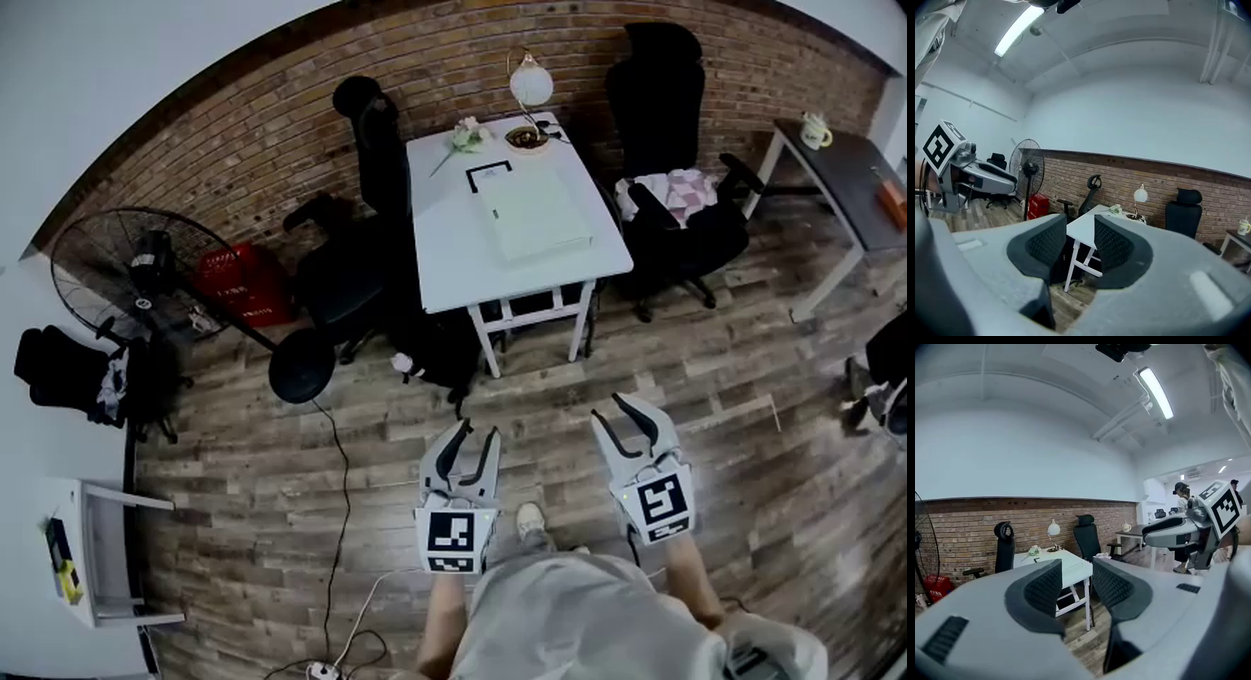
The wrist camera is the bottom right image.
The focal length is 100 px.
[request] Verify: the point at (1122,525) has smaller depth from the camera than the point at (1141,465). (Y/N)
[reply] Y.
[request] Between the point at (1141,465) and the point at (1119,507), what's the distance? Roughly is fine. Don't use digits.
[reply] One hundred sixty-three centimetres.
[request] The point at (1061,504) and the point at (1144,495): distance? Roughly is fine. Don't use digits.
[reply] Two hundred forty-seven centimetres.
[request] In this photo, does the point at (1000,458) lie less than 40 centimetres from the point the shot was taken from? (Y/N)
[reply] N.
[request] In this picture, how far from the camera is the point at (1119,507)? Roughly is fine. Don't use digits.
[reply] Two hundred thirty-two centimetres.
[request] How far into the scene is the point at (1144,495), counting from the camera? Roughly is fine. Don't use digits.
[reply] Two hundred sixty-four centimetres.
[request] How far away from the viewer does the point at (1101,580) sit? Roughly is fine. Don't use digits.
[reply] Nine centimetres.
